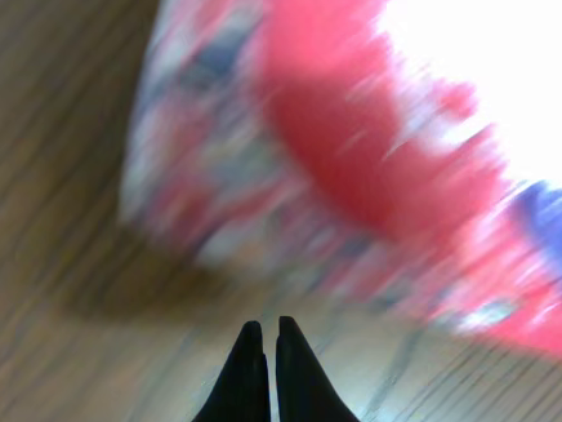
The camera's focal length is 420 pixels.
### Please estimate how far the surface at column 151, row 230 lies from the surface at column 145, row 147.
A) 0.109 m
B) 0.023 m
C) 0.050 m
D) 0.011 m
B) 0.023 m

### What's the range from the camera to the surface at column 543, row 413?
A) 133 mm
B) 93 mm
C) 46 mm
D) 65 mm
A) 133 mm

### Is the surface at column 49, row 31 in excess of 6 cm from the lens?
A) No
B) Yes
B) Yes

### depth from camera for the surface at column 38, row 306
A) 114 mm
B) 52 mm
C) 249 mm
A) 114 mm

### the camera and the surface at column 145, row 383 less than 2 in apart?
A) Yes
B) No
B) No

